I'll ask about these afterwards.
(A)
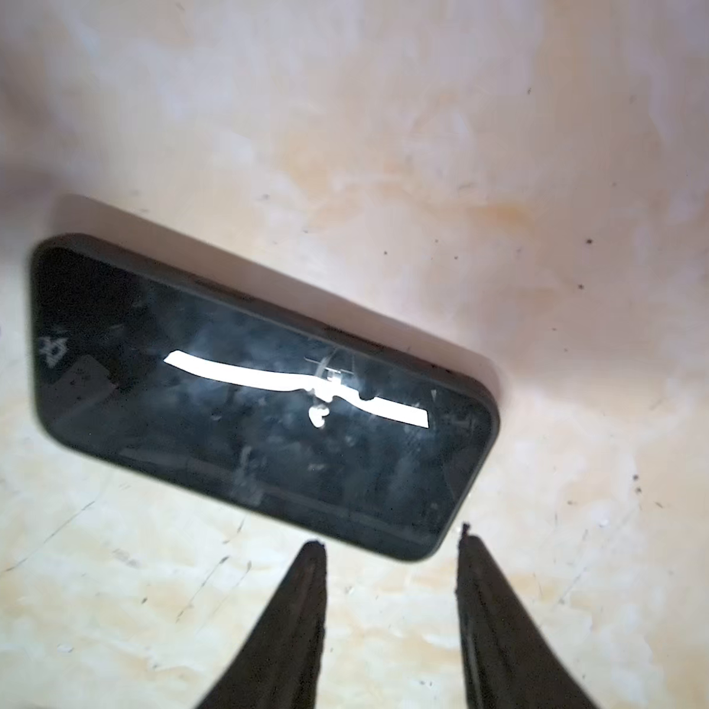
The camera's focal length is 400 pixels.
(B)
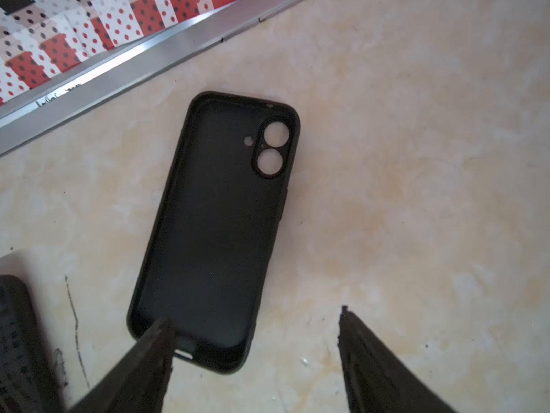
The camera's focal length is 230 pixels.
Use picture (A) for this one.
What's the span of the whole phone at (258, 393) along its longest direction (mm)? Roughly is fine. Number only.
155

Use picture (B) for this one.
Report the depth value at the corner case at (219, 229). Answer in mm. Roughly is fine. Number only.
144

